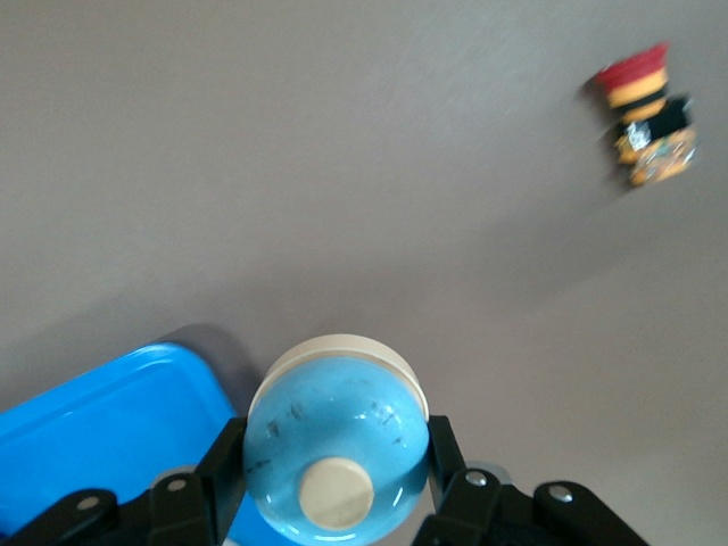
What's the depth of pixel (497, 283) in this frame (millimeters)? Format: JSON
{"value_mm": 314}
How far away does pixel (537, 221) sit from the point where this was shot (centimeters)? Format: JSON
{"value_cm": 30.5}
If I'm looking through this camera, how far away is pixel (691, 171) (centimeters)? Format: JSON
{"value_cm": 29.7}
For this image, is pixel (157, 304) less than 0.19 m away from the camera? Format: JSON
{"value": false}
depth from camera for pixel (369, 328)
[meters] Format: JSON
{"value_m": 0.321}
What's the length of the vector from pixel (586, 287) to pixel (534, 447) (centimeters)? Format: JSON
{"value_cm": 12.9}
